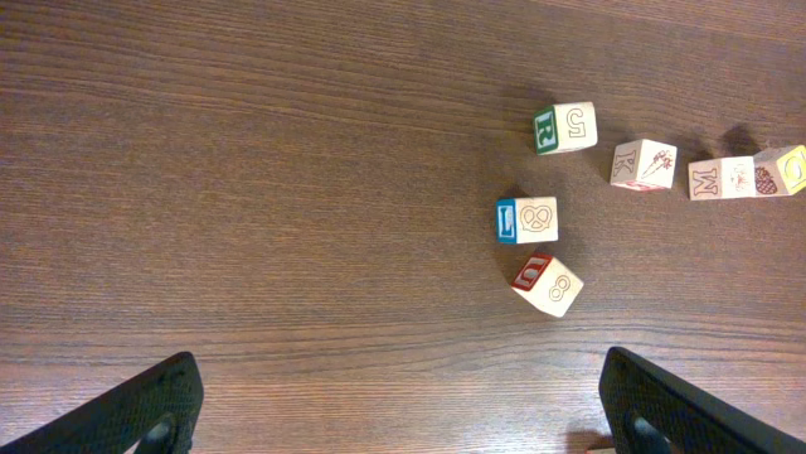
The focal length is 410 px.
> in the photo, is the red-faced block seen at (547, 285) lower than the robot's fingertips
No.
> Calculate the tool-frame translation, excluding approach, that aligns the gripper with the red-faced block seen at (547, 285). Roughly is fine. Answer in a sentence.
To line the gripper up with the red-faced block seen at (547, 285) in its own frame, it should move 10 centimetres to the right and 8 centimetres down.
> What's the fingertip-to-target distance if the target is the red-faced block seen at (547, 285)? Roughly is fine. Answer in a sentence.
The distance from the fingertips to the red-faced block seen at (547, 285) is 20 centimetres.
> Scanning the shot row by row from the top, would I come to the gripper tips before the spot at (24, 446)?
Yes.
